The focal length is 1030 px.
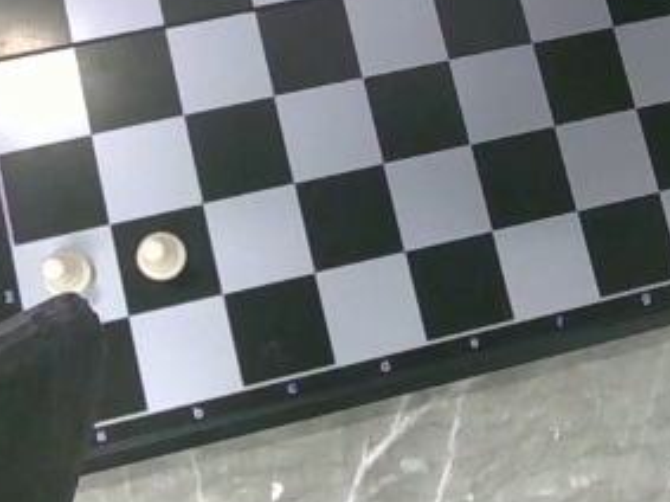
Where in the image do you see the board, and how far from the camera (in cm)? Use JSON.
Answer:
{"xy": [332, 24], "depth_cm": 36.3}

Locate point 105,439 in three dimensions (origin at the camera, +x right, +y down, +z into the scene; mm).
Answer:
(-74, 61, 345)

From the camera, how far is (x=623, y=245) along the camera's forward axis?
357mm

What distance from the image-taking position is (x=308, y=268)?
1.158 ft

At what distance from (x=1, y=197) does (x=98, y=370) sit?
0.706ft

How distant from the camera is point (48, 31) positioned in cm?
36.0

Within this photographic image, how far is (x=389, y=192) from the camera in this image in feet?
1.170

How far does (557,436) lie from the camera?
0.366 metres

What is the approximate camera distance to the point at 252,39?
361mm

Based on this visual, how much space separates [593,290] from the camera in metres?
0.355

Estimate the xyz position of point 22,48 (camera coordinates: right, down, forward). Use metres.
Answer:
(-0.106, -0.070, 0.359)

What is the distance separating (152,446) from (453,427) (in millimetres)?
103

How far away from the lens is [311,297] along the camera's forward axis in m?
0.352

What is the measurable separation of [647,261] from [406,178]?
0.091 metres
